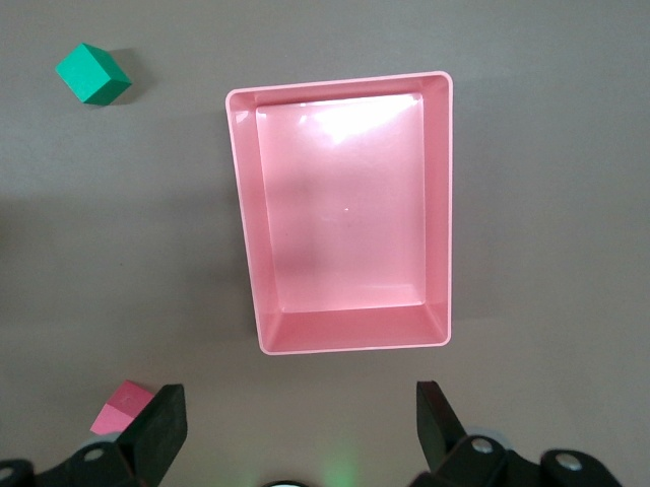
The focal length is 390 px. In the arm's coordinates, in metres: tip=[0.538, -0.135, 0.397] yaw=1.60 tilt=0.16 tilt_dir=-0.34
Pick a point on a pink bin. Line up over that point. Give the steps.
Pink bin: at (439, 203)
Going straight down, the gripper lands at: (333, 211)
Offset right in the image ≈ 0.131 m
Offset up in the image ≈ 0.021 m
Image right, in the arm's axes = (cos(yaw), sin(yaw)) = (cos(1.60), sin(1.60)) = (-0.029, 1.000)
Image up, in the arm's axes = (-sin(yaw), cos(yaw)) = (-1.000, -0.029)
Move = offset right × image right + offset up × image up = 0.131 × (-0.029, 1.000) + 0.021 × (-1.000, -0.029) = (-0.025, 0.130) m
New position = tip + move = (0.538, -0.135) + (-0.025, 0.130) = (0.513, -0.005) m
Distance to move = √((-0.025)² + 0.130²) = 0.132 m
Lined up to begin with (within 0.02 m)? 0.132 ≥ 0.02, so no
